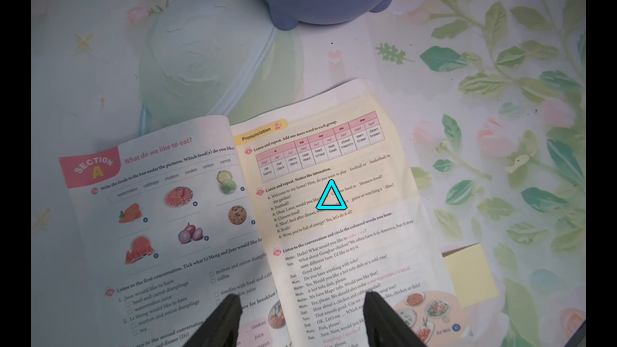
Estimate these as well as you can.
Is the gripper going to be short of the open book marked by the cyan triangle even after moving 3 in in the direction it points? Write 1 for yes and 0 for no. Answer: 1
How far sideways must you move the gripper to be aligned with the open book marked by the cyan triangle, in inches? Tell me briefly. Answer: Just about 1.1 in to the right.
